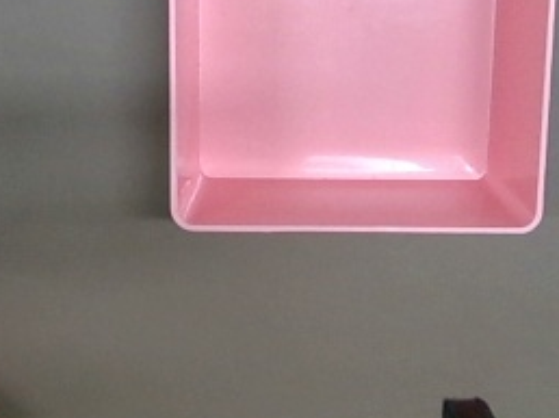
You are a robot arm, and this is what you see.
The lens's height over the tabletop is 25 in.
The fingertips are 19 in off the tabletop.
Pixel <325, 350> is 0 in above the tabletop.
